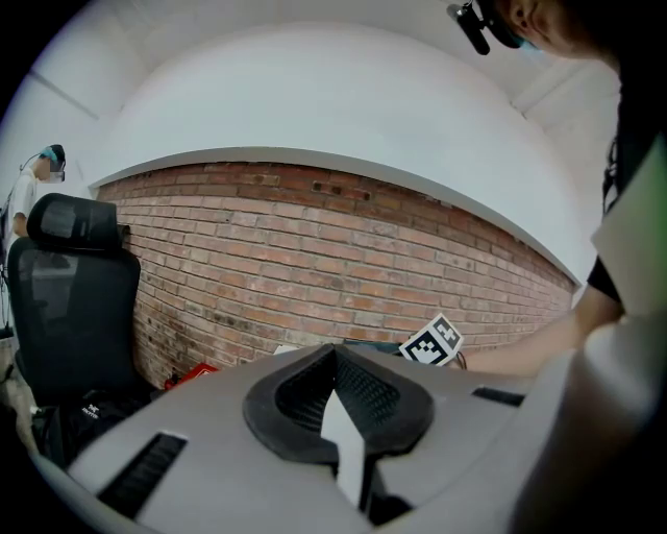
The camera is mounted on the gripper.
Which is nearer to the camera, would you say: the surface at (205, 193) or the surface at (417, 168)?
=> surface at (417, 168)
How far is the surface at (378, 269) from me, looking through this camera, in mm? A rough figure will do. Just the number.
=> 579
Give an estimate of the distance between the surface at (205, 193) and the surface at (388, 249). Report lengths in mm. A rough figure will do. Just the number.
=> 823
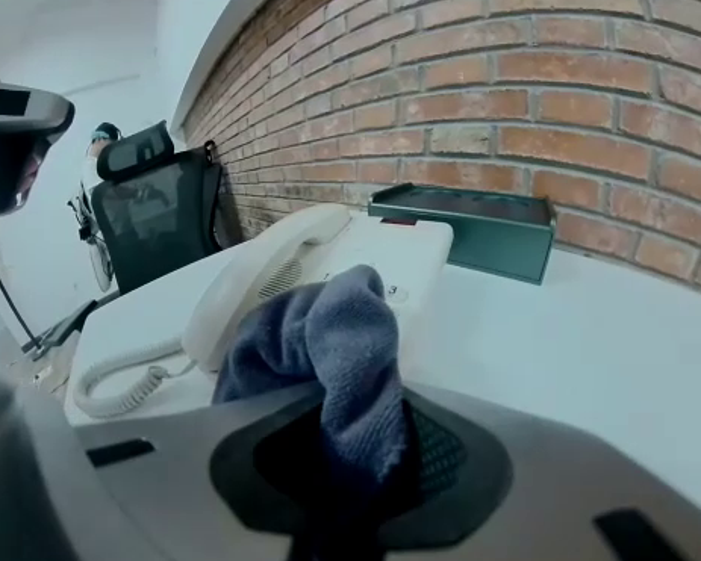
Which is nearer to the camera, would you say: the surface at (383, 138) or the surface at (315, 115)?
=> surface at (383, 138)
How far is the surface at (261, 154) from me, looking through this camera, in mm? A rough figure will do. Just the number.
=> 815
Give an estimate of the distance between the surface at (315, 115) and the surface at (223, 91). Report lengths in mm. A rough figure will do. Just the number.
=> 796
